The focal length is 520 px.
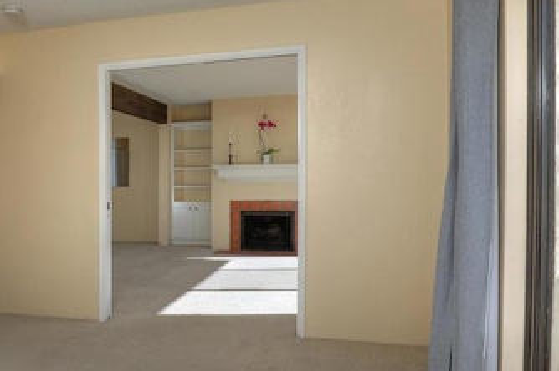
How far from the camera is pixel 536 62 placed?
2.37 m

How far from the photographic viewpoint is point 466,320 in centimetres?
237

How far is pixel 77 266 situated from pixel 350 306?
85.0 inches

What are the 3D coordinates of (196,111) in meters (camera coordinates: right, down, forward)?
(-1.51, -1.33, 9.09)

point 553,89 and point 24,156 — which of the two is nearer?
point 553,89

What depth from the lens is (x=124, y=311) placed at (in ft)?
14.1

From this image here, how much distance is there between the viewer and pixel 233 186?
8.50m

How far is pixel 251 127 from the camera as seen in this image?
332 inches

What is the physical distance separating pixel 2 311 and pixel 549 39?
4.20m

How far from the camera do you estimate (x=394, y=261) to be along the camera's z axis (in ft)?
12.3

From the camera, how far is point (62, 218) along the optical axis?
402 cm

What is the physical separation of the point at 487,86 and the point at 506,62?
0.40 ft

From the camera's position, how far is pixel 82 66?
4.02 meters

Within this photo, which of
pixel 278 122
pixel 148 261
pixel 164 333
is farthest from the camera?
pixel 278 122

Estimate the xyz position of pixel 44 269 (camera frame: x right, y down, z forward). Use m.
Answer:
(-1.98, 0.71, 4.05)

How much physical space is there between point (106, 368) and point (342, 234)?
1842 millimetres

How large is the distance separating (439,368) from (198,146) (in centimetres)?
712

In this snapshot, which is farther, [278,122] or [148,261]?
[278,122]

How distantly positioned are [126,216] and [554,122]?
8.13 meters

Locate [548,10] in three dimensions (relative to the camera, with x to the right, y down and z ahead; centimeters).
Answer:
(105, -71, 233)

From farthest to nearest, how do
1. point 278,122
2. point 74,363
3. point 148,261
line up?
point 278,122 → point 148,261 → point 74,363

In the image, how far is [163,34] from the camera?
3.93 metres

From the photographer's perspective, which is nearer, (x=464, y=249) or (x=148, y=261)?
(x=464, y=249)
